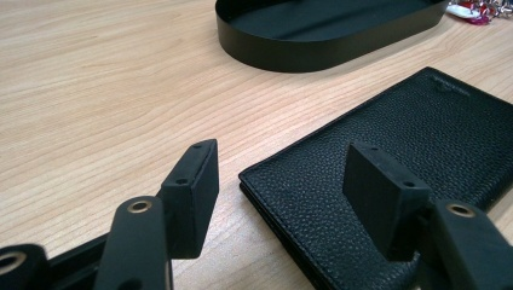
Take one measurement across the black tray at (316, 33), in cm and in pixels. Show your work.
Real size ≈ 19.9 cm
Edges: (219, 36), (408, 36)
Size in pixels = 408 - 219 = 189 px
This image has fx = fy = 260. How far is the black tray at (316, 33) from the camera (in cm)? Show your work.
Distance from the camera = focal length * real size / size in pixels = 260 * 19.9 / 189 = 27.4 cm
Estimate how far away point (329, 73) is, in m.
0.238
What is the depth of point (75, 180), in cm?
15.9
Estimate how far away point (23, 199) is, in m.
0.150
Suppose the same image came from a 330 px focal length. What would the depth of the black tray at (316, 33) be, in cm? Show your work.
Distance from the camera = focal length * real size / size in pixels = 330 * 19.9 / 189 = 34.7 cm
